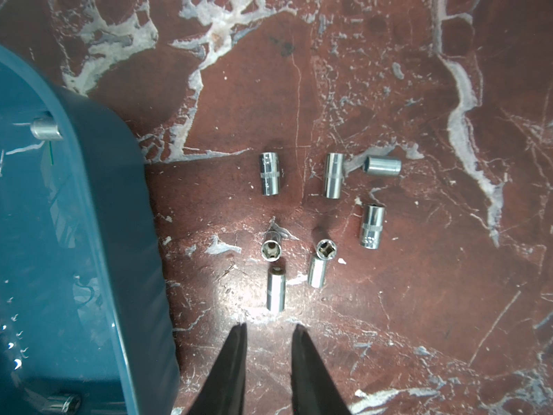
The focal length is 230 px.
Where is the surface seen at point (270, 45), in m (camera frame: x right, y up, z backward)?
(-0.004, 0.093, -0.142)

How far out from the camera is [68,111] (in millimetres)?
89

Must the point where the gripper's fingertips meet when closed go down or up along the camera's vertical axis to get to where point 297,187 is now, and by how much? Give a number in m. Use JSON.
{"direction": "up", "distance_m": 0.062}

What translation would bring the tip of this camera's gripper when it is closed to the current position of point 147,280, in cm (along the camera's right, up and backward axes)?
(-7.3, 0.9, -4.0)

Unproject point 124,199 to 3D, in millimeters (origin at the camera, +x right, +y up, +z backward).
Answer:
(-80, 4, -119)

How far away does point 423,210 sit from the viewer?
15.7cm

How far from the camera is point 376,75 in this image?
0.471 ft

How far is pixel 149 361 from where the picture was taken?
127mm

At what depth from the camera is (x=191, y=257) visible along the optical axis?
168mm

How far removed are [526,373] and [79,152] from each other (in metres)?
0.301

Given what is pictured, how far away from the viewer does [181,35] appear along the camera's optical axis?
0.142 m

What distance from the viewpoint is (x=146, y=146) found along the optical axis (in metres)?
0.155

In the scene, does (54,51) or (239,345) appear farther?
(54,51)

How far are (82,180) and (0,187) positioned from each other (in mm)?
140

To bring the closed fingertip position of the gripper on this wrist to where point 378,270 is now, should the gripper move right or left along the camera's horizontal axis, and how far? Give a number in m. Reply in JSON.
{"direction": "right", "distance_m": 0.074}

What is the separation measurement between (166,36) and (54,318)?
213mm

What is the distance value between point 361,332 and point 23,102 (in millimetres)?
270

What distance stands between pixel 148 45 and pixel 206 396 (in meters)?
0.176

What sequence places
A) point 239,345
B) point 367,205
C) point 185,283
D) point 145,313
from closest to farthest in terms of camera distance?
1. point 239,345
2. point 145,313
3. point 367,205
4. point 185,283

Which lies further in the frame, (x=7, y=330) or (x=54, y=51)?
(x=7, y=330)

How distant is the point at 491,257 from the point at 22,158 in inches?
12.90

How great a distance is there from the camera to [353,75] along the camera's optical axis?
144mm

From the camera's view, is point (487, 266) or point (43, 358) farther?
point (43, 358)

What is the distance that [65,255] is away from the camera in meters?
0.167

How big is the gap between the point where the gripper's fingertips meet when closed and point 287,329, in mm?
88

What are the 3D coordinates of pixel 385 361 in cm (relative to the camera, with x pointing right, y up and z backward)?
(8.0, -10.6, -17.8)

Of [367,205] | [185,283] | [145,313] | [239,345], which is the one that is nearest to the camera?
[239,345]
